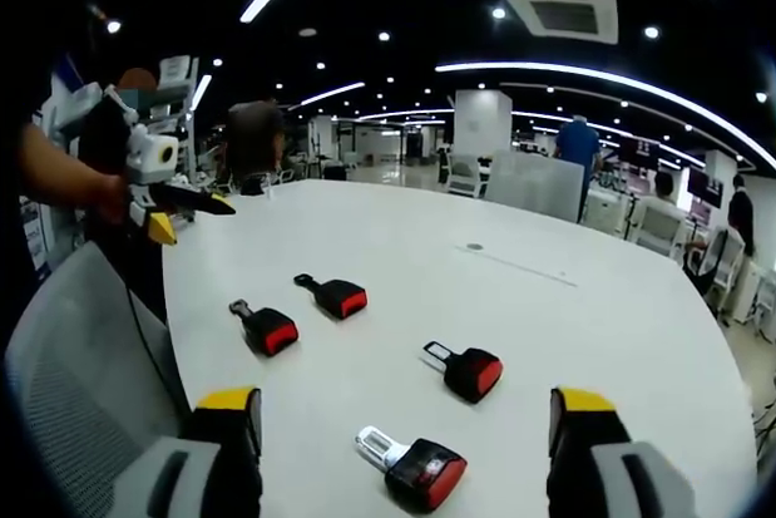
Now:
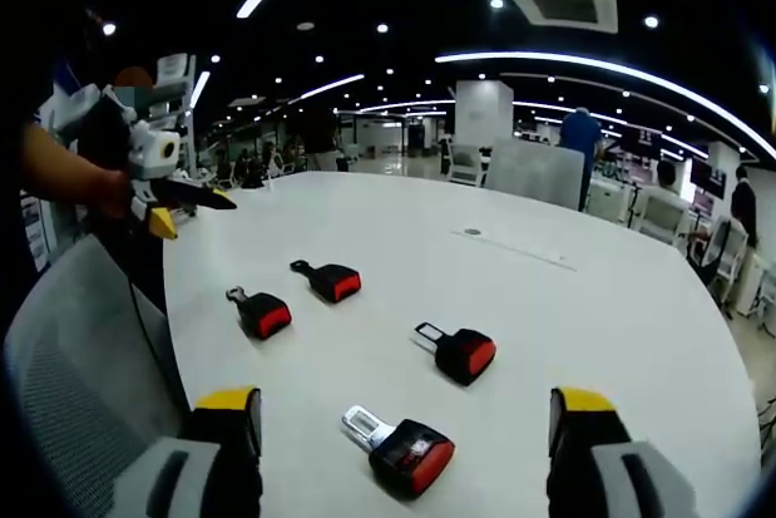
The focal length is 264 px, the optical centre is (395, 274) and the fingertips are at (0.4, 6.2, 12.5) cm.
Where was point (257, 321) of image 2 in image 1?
[264, 338]
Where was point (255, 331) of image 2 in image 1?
[261, 348]
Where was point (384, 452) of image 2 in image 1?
[399, 471]
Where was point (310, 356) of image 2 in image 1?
[319, 374]
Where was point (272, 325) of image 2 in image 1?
[279, 342]
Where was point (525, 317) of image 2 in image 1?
[529, 335]
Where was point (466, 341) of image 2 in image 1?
[475, 360]
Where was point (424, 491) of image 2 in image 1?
[438, 506]
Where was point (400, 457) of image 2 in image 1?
[416, 475]
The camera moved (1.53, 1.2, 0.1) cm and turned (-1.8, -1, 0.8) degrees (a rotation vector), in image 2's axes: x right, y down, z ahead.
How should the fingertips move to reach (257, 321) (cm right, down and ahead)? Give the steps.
In image 1: (264, 338)
Lens distortion: too large to triangulate
Depth ≈ 26.7 cm
Right of the camera ≈ -15.6 cm
Down from the camera ≈ 5.4 cm
From the fingertips = (right, down, depth) - fingertips = (-15.6, 5.4, 26.7) - (0.4, 6.2, 12.5) = (-16.0, -0.8, 14.2) cm
Would closing now pinch that exact spot? no
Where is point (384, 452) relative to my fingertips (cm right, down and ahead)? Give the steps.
In image 1: (399, 471)
Lens distortion: too large to triangulate
Depth ≈ 14.8 cm
Right of the camera ≈ -0.8 cm
Down from the camera ≈ 11.9 cm
From the fingertips = (right, down, depth) - fingertips = (-0.8, 11.9, 14.8) - (0.4, 6.2, 12.5) = (-1.2, 5.7, 2.3) cm
Would closing now pinch that exact spot? no
